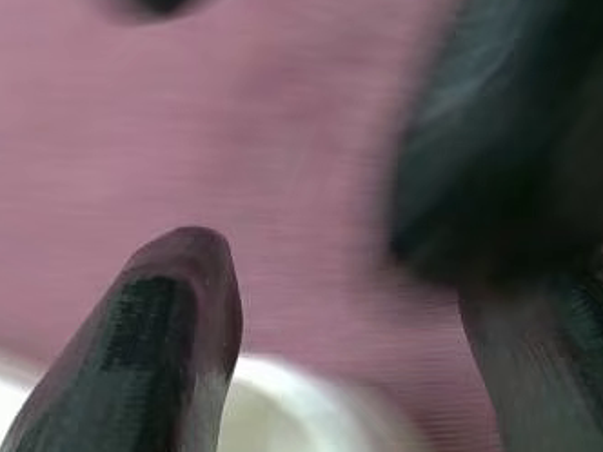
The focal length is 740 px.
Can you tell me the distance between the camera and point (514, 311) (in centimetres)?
7.6

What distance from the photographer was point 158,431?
6.1cm

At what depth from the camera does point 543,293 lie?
74 mm

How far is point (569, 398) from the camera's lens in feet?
0.22

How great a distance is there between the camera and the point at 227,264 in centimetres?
9.6

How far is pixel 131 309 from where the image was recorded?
6.9 cm

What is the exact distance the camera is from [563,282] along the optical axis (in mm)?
73

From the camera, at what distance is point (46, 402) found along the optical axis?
6.5 cm
